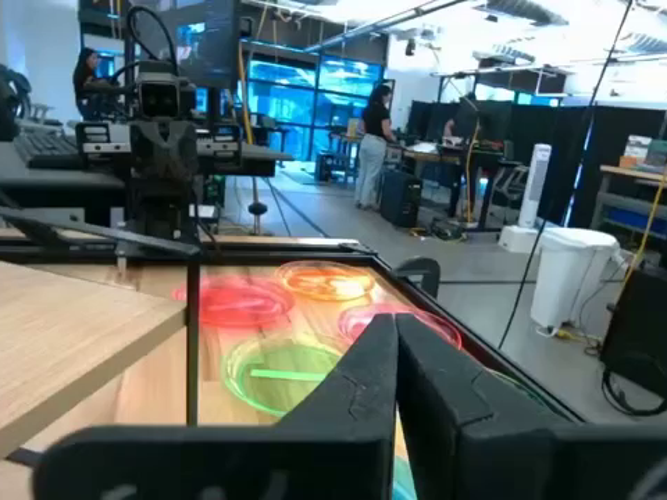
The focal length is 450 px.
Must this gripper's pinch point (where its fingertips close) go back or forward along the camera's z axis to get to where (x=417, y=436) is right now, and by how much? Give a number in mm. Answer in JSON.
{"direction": "back", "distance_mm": 27}

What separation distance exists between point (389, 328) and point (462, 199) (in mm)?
5466

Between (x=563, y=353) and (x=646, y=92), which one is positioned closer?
(x=563, y=353)

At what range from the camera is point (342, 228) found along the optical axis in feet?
15.577

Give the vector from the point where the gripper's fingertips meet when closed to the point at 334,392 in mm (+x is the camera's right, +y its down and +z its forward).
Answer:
(-16, 2, -42)

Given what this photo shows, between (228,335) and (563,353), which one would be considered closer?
(228,335)

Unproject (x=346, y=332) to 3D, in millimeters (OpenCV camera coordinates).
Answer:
(17, 104, 568)

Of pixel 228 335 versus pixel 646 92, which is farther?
pixel 646 92

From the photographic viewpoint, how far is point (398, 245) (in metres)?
4.353

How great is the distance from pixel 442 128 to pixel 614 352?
3.473m

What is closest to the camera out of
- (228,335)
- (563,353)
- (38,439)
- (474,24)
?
(38,439)

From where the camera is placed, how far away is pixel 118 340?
0.681 feet

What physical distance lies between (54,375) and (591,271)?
321.5 centimetres

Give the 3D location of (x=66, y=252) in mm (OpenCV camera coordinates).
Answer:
(-391, 3, 675)

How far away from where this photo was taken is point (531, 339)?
2740 mm

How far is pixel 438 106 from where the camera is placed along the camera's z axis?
17.187 feet

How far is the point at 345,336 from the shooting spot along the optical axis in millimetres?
555

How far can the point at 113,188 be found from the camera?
3.251ft

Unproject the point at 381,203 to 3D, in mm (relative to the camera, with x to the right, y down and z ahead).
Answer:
(576, -551, 5338)

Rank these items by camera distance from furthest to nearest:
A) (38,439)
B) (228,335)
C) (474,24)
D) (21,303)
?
(474,24) → (228,335) → (38,439) → (21,303)

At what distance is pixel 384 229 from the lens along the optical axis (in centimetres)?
492.0

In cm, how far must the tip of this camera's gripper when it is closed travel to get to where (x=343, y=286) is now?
60.9

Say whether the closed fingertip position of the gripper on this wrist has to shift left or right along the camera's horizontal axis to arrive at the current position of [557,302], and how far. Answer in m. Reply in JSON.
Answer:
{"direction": "right", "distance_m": 1.453}

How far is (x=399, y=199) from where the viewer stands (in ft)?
16.440

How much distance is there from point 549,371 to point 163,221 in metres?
2.302

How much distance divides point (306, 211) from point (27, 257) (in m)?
4.470

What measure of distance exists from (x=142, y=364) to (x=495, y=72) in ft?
19.448
